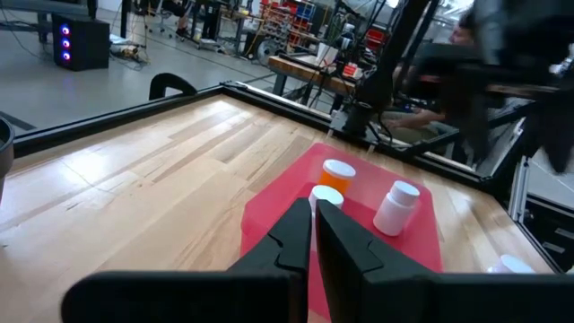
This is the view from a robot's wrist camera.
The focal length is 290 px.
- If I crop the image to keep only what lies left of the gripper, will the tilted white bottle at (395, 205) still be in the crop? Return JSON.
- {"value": "no"}
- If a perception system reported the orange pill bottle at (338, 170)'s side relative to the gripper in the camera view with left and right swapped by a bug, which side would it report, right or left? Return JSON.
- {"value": "left"}
